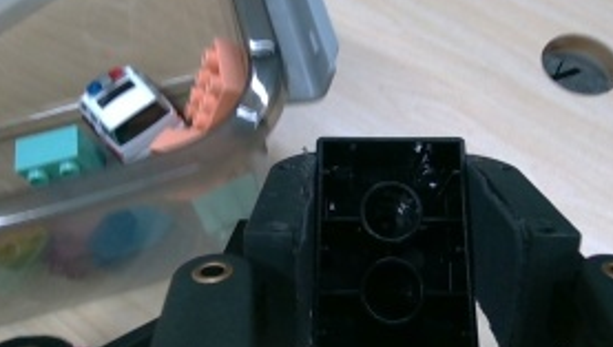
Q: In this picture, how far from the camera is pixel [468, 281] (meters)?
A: Around 0.091 meters.
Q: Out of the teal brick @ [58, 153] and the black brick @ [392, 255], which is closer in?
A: I'd say the black brick.
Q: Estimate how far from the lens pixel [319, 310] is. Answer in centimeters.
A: It's about 9.4 centimeters away.
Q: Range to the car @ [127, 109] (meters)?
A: That's 0.253 meters.
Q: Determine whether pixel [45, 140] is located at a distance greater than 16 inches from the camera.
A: No.
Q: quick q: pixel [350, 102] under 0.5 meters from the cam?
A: Yes.
